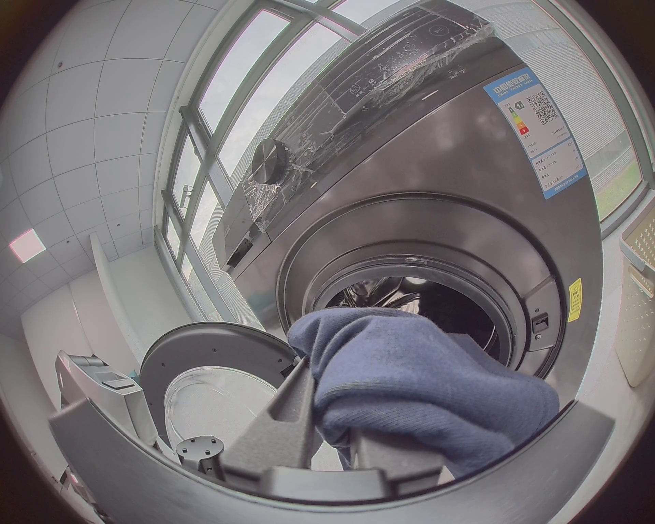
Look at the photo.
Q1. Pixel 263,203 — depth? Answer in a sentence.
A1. In camera coordinates, pixel 263,203 has a depth of 9.1 in.

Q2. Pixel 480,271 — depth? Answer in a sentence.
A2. In camera coordinates, pixel 480,271 has a depth of 5.7 in.

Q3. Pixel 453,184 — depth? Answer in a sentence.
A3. In camera coordinates, pixel 453,184 has a depth of 5.0 in.

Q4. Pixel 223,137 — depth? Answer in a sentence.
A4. In camera coordinates, pixel 223,137 has a depth of 49.5 in.

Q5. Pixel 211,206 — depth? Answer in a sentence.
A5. In camera coordinates, pixel 211,206 has a depth of 66.3 in.

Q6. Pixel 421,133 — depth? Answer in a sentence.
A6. In camera coordinates, pixel 421,133 has a depth of 4.8 in.

